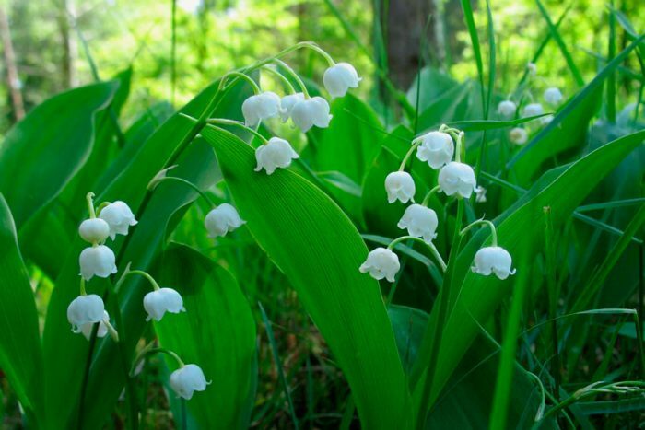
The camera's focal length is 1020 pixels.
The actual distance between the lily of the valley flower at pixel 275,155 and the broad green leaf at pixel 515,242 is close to 55 millimetres.
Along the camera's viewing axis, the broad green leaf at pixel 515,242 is 221 millimetres out.
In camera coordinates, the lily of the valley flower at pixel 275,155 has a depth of 217 millimetres.
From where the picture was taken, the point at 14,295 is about 244 millimetres away.
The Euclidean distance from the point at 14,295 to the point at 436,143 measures 109 millimetres.
